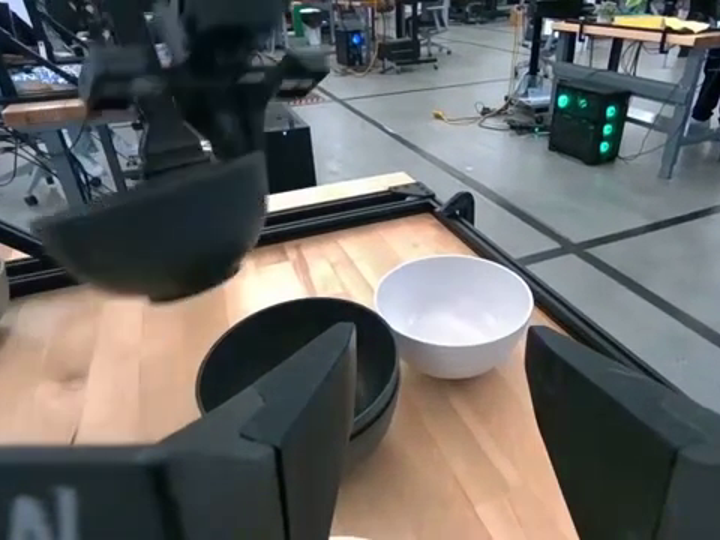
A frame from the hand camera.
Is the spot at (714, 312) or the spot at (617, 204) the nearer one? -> The spot at (714, 312).
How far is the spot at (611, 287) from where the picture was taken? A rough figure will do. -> Around 2.2 m.
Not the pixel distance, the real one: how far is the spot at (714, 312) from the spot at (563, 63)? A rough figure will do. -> Around 2.4 m.
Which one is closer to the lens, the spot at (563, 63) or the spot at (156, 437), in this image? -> The spot at (156, 437).
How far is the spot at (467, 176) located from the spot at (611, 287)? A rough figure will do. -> Around 1.5 m.
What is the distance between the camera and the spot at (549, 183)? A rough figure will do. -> Around 3.2 m.
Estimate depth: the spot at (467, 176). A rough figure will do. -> Around 3.4 m.
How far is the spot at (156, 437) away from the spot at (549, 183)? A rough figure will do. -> Around 3.2 m.
